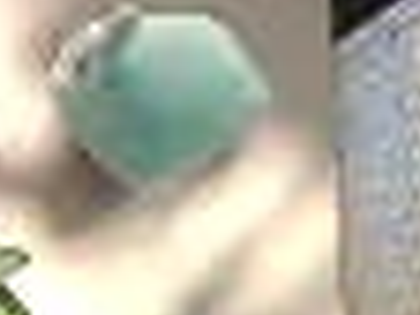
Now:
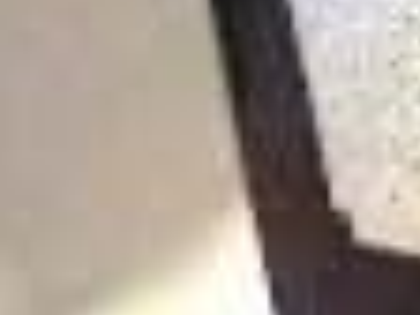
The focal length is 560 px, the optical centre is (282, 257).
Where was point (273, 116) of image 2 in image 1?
hidden
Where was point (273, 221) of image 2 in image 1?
out of view
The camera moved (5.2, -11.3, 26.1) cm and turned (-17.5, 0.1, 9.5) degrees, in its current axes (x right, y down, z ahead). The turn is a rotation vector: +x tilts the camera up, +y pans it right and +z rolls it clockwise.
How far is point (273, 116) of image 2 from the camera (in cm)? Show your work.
Same point in image 1: hidden, so can't triangulate
Depth by eye: about 102.8 cm
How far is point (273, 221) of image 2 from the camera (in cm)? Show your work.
Same point in image 1: out of view, so can't triangulate
Depth by eye: about 105.9 cm
